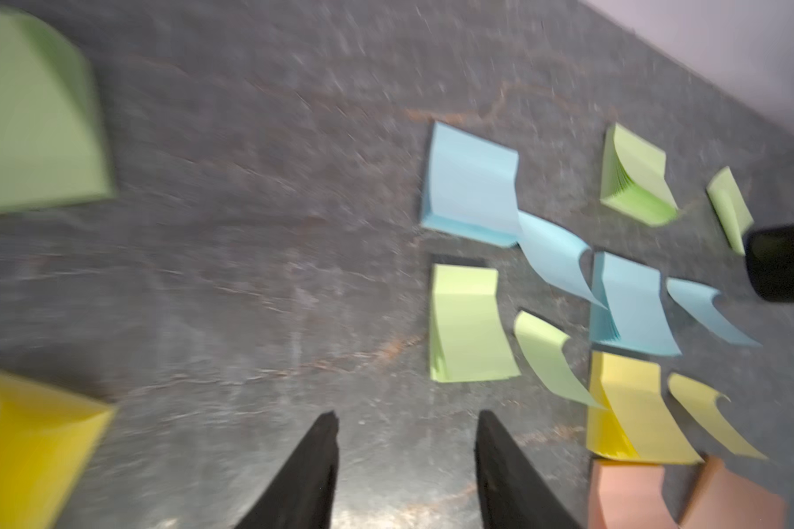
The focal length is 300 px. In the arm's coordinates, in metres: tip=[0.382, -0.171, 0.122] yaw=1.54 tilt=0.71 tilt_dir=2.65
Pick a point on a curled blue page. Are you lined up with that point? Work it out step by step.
Curled blue page: at (630, 325)
Going straight down, the gripper lands at: (341, 369)
Offset right in the picture ≈ 0.237 m
Offset up in the picture ≈ 0.024 m
Picture right, in the arm's axes = (cos(yaw), sin(yaw)) = (cos(1.54), sin(1.54)) = (0.031, 1.000)
Picture up, in the arm's axes = (-sin(yaw), cos(yaw)) = (-1.000, 0.031)
Move = offset right * picture right + offset up * picture up = 0.237 * (0.031, 1.000) + 0.024 * (-1.000, 0.031) = (-0.017, 0.238) m
New position = tip + move = (0.382, -0.171) + (-0.017, 0.238) = (0.365, 0.067) m
Length of the move = sqrt((-0.017)^2 + 0.238^2) = 0.239 m
Lined up (within 0.02 m)? 0.239 >= 0.02, so no
